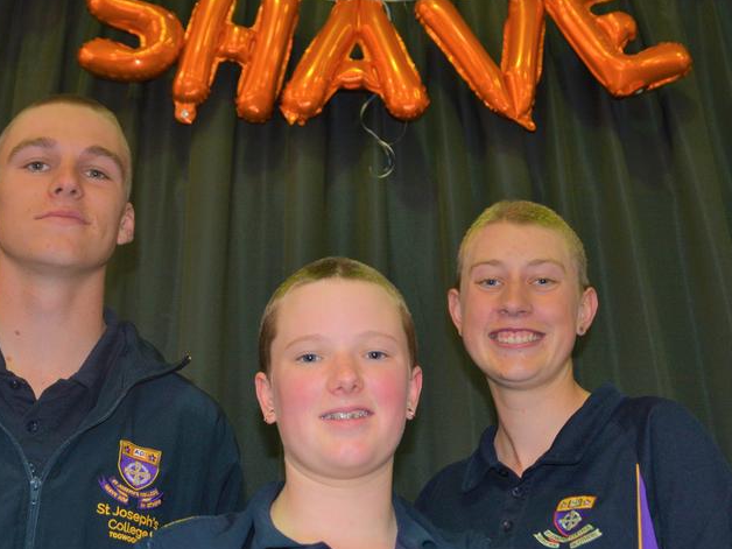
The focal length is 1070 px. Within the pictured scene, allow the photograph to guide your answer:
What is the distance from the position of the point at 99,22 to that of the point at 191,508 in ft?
5.30

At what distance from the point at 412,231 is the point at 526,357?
955 millimetres

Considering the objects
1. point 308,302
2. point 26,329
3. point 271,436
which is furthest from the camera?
point 271,436

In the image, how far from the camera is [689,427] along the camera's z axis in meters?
1.77

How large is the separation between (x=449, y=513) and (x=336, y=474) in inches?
19.7

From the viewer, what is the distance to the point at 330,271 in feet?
5.28

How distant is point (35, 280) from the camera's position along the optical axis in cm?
185

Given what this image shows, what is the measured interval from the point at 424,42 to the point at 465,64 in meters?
0.30

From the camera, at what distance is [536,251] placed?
1.93 meters

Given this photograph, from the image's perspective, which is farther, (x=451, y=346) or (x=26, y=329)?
(x=451, y=346)

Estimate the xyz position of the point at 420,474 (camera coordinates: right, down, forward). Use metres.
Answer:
(0.13, 0.47, 2.56)

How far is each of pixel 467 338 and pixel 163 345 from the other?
0.98 metres

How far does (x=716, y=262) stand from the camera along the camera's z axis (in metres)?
2.72

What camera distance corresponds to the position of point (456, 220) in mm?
2748

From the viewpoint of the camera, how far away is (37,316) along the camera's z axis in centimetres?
185

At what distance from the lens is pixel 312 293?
157 cm

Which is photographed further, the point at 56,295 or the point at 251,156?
the point at 251,156

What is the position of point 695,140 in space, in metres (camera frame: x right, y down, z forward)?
(0.89, -0.36, 2.88)

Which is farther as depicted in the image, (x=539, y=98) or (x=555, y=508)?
(x=539, y=98)

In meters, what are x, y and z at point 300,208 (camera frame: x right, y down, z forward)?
(-0.17, -0.17, 2.74)

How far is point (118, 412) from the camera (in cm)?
179

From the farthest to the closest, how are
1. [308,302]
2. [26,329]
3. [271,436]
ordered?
[271,436]
[26,329]
[308,302]

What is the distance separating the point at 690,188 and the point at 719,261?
8.8 inches
